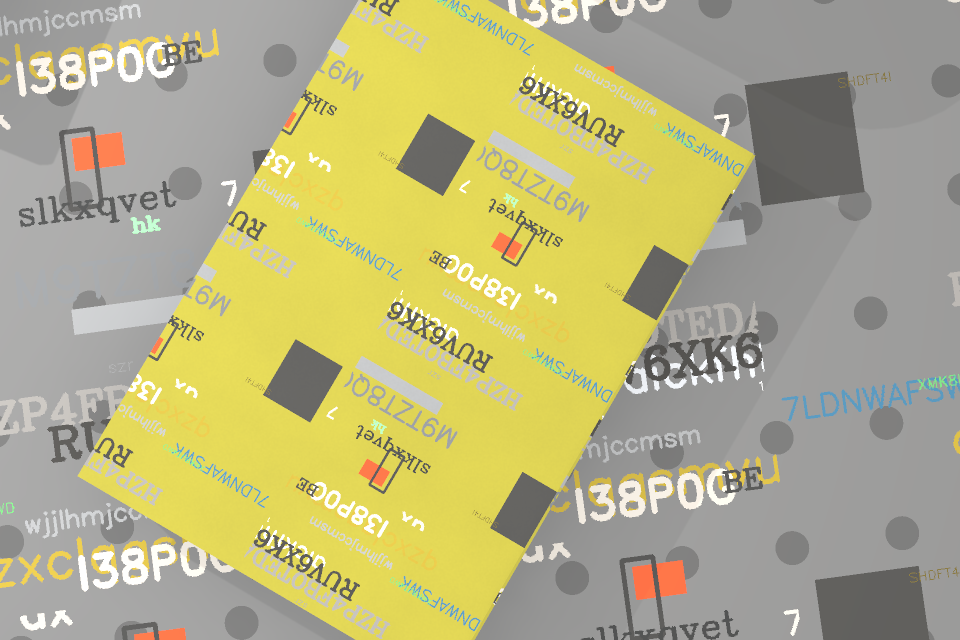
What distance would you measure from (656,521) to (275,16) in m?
0.217

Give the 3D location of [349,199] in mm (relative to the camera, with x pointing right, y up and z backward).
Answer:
(-43, 40, -491)

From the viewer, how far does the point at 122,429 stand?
0.488 m

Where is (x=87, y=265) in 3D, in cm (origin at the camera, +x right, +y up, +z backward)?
(-13.5, 1.9, -51.1)

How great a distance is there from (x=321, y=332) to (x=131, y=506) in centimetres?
8.4

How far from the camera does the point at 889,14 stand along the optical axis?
51.4 centimetres

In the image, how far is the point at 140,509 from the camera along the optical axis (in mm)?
488

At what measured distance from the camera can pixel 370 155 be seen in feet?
1.612

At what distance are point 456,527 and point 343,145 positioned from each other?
0.430 feet

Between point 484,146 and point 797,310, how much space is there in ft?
0.399

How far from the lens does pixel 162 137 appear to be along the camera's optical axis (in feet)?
1.681

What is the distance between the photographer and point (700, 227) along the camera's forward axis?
0.491m

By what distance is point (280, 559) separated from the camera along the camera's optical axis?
487 mm

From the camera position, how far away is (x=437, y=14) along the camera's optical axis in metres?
0.493

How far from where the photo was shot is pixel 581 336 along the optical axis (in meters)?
0.489

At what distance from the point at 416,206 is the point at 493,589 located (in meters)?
0.128

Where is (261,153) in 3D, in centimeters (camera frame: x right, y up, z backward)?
(-7.5, 5.7, -51.2)

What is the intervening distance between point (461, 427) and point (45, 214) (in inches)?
6.36
